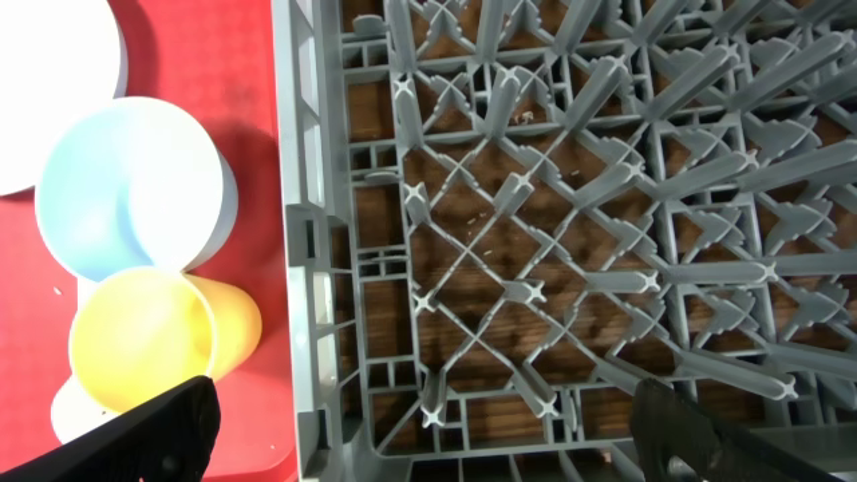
Q: If I want the fingers aimed exactly at the grey rack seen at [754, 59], how do I shift them without going forward, in millimeters? A rough figure will do. Format: JSON Positive means right and down.
A: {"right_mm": 216, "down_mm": -62}
Q: How far in front of the tool tip does the yellow cup sit along the gripper's axis, ignoring sideways offset, in millimeters? A rough figure will do. Format: JSON
A: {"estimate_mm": 162}
Q: How far forward of the tool tip is the grey rack, along the tool axis, in millimeters? A rough figure will do. Format: JSON
A: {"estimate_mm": 237}
Q: Which way is the yellow cup from the fingertips, left or right, and how far, in millimeters? A rough figure will do. Format: JSON Count right as positive.
A: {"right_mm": -170}
Q: For the light blue bowl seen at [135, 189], what's the left/right correction for the gripper, in millimeters? A rough figure will do. Format: JSON Positive means right.
A: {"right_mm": -205}
